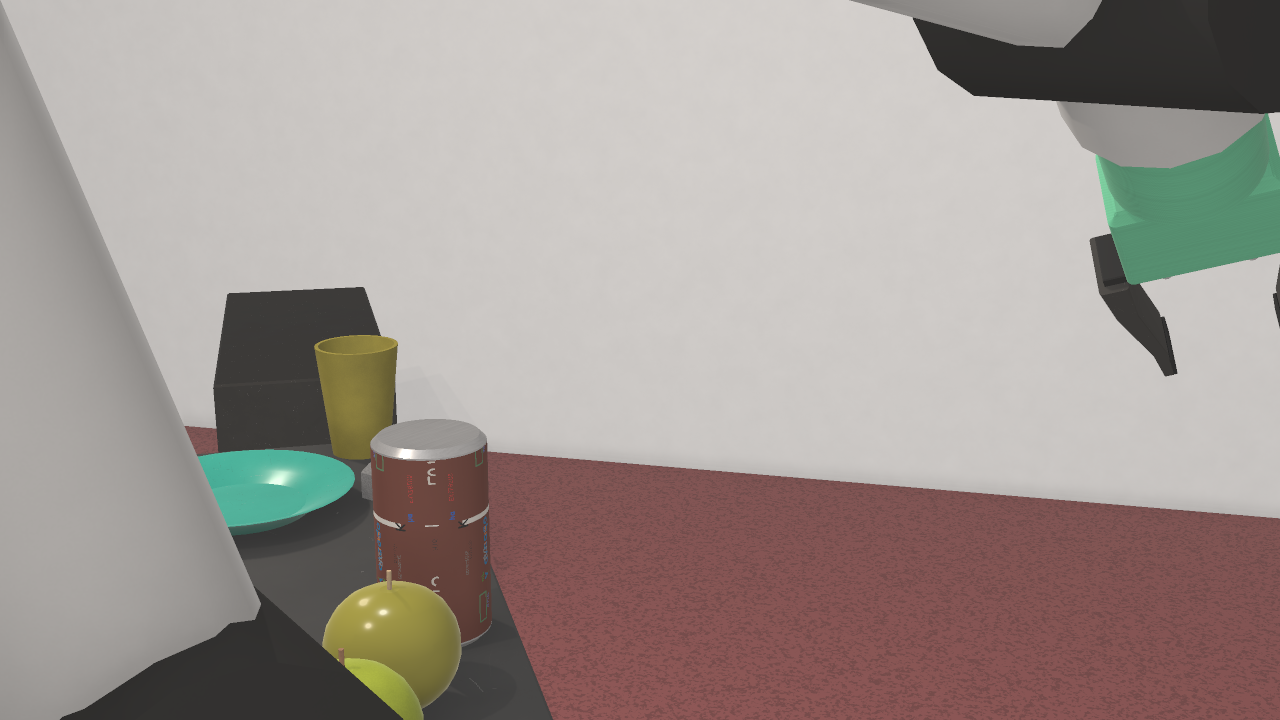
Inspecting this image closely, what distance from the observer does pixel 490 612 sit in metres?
0.786

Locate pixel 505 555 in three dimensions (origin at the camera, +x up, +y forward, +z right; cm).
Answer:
(-43.8, 298.8, -30.1)

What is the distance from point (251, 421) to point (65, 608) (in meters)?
1.973

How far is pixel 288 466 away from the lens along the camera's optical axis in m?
1.038

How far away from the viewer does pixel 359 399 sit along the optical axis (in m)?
1.075

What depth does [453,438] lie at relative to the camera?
0.754 metres

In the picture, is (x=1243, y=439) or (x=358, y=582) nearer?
(x=358, y=582)

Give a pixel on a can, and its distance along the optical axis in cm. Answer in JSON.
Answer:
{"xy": [435, 514], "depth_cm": 74.0}

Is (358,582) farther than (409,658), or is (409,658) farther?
(358,582)

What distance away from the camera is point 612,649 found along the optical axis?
2.548 m

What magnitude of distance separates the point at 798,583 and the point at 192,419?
1.981 m

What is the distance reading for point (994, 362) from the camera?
3299mm

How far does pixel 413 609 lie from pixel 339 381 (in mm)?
427

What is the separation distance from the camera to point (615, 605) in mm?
2737

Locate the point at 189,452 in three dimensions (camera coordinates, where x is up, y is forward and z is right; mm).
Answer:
(-23, 332, -112)

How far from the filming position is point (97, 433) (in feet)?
0.972

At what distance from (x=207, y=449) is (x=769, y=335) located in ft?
5.217
